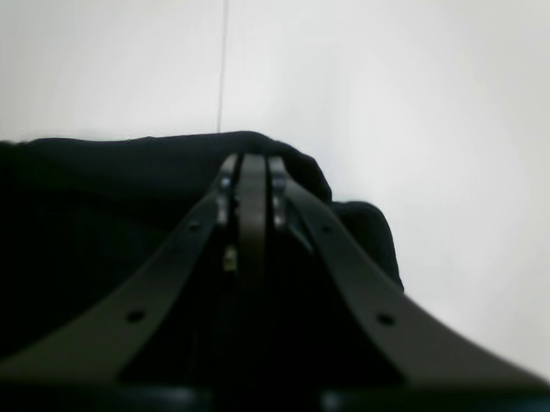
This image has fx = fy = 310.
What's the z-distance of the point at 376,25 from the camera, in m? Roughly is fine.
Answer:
0.25 meters.
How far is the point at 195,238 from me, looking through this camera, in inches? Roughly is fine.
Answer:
3 inches.
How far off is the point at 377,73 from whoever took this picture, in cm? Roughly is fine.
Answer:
24 centimeters.
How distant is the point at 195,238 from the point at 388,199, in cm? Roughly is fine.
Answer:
18 centimeters.
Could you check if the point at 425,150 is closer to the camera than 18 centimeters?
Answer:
Nope.
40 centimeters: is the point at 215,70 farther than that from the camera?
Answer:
Nope.
